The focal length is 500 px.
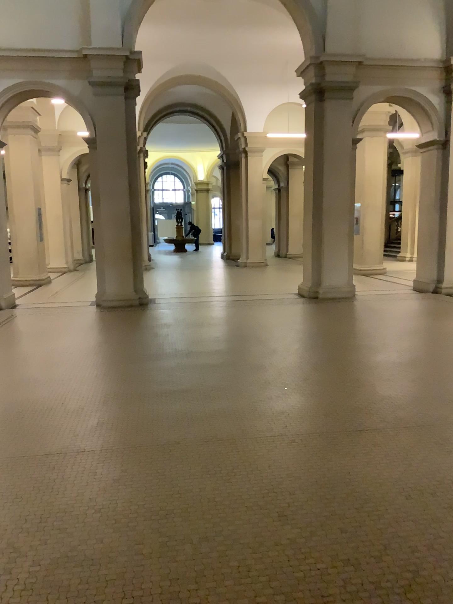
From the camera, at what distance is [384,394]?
438 centimetres

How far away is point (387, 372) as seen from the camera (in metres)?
4.87

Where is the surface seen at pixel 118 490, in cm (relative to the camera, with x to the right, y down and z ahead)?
(-62, 113, 291)

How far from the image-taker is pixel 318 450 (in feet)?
11.1

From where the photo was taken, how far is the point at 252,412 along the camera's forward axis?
4074mm

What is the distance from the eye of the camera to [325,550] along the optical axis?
7.80 feet

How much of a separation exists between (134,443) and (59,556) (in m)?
1.21

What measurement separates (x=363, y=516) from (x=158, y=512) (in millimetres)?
1087

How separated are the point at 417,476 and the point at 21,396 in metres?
3.31

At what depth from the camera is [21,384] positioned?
4.74 meters

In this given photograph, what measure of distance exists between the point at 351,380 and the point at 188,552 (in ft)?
9.07

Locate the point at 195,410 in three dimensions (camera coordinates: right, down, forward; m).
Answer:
(-0.25, 0.95, 4.13)

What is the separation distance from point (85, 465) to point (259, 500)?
1.18 meters

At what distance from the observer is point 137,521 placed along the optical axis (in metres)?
2.61

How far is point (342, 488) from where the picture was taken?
291 centimetres

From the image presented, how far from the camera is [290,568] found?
88.8 inches

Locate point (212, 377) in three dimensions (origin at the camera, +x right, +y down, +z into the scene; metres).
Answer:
(-0.13, 0.80, 4.88)
